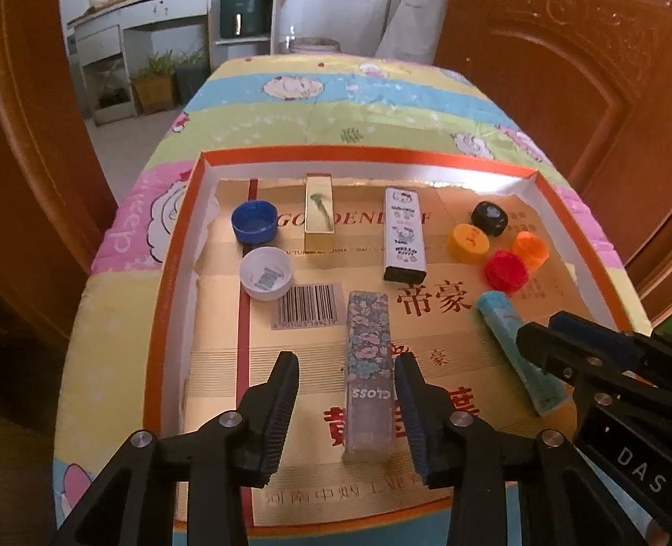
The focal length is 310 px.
A string stretched from the orange-rimmed tray at (174, 258) to the floral box at (368, 368) would measure 0.115 m.
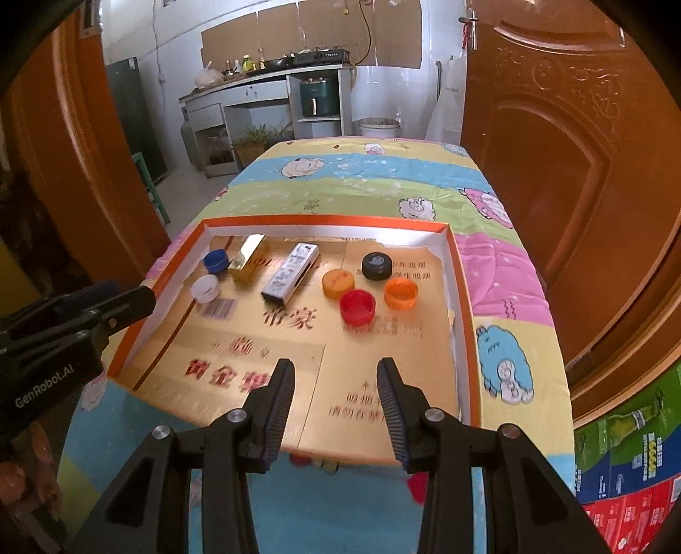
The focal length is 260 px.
A string stretched from the white Hello Kitty box at (291, 274) to the gold box at (246, 257) would measure 0.057 m.
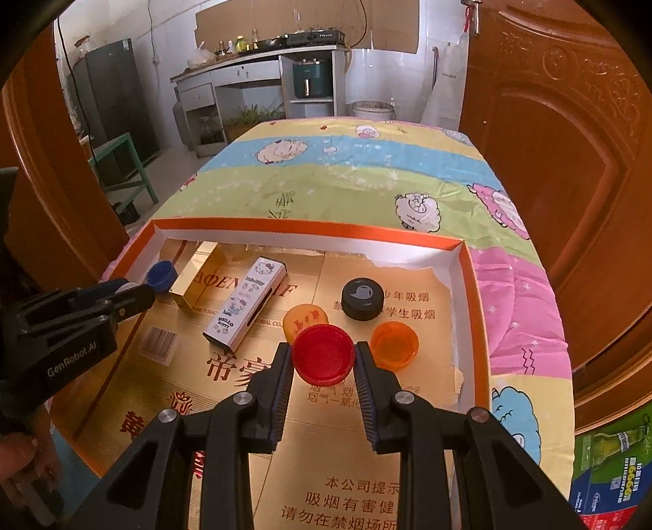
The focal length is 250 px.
A string stretched from the Hello Kitty box at (244, 310) to the gold box at (194, 285) would measure 0.054 m.
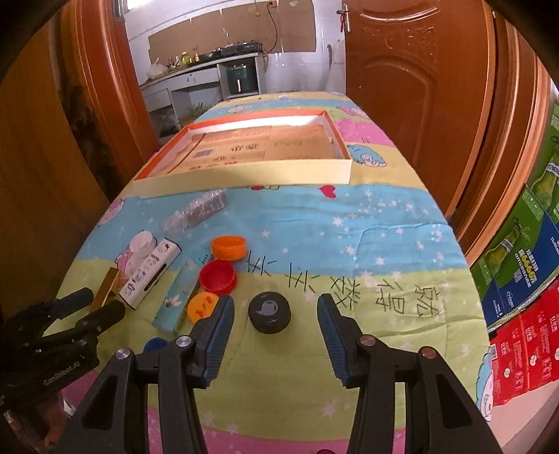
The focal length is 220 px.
A string stretched from the grey kitchen counter at (181, 79) to pixel (312, 296) would measure 2.055 m.
